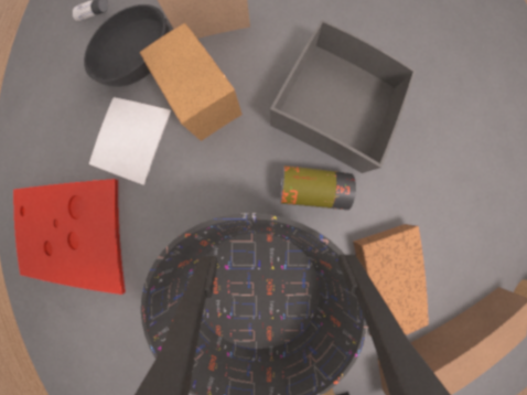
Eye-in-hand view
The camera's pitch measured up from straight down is 2°.
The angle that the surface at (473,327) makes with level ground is 90°.
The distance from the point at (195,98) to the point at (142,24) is 18 cm.
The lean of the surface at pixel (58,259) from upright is 90°.
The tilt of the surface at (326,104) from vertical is 90°.
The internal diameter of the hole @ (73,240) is 2 cm.
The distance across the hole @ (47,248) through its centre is 2 cm.
